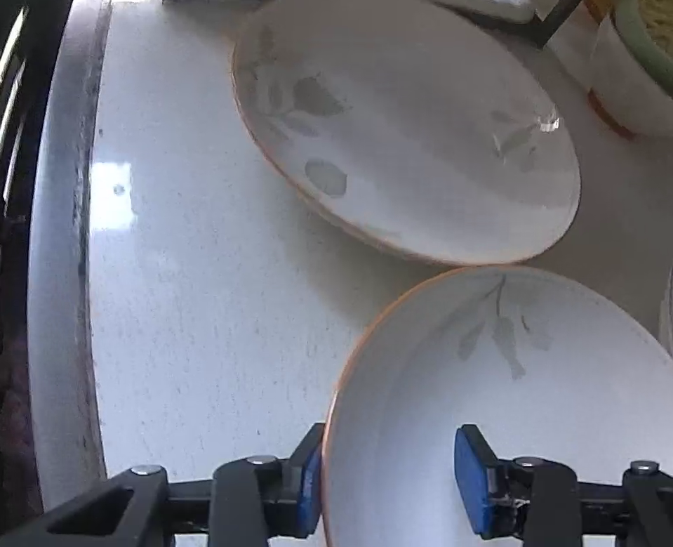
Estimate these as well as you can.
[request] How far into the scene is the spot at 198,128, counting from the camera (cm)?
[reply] 23.2
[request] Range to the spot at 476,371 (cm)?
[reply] 18.9
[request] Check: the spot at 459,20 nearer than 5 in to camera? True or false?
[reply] False.
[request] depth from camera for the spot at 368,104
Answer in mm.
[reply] 273
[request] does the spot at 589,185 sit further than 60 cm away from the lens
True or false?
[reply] False.
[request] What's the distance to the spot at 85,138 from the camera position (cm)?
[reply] 21.2
